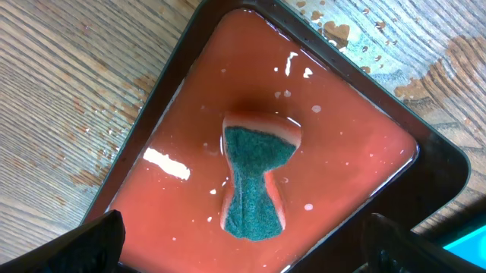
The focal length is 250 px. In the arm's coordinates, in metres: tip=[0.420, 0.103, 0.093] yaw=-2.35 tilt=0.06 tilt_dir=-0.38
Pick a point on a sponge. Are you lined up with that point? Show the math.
Sponge: at (262, 136)
Spot straight below the gripper: (245, 149)
Gap right in the image ~ 0.011 m
Gap up in the image ~ 0.011 m
Image right, in the arm's axes = (cos(yaw), sin(yaw)) = (cos(-2.35), sin(-2.35)) = (-0.703, -0.711)
Image up, in the arm's axes = (-sin(yaw), cos(yaw)) = (0.711, -0.703)
Move = gap right * image right + gap up * image up = 0.011 * (-0.703, -0.711) + 0.011 * (0.711, -0.703) = (0.000, -0.016) m
New position = tip + move = (0.420, 0.103) + (0.000, -0.016) = (0.420, 0.087) m
Length of the move = sqrt(0.000**2 + (-0.016)**2) = 0.016 m
Lined up (within 0.02 m)? 0.016 < 0.02, so yes
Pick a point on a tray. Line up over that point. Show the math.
Tray: at (424, 188)
Spot straight below the gripper: (245, 149)
Gap right in the image ~ 0.124 m
Gap up in the image ~ -0.028 m
Image right, in the arm's axes = (cos(yaw), sin(yaw)) = (cos(-2.35), sin(-2.35)) = (-0.703, -0.711)
Image up, in the arm's axes = (-sin(yaw), cos(yaw)) = (0.711, -0.703)
Move = gap right * image right + gap up * image up = 0.124 * (-0.703, -0.711) + (-0.028) * (0.711, -0.703) = (-0.107, -0.068) m
New position = tip + move = (0.420, 0.103) + (-0.107, -0.068) = (0.313, 0.035) m
Length of the move = sqrt((-0.107)**2 + (-0.068)**2) = 0.127 m
Lined up already (within 0.02 m)? 0.127 >= 0.02, so no
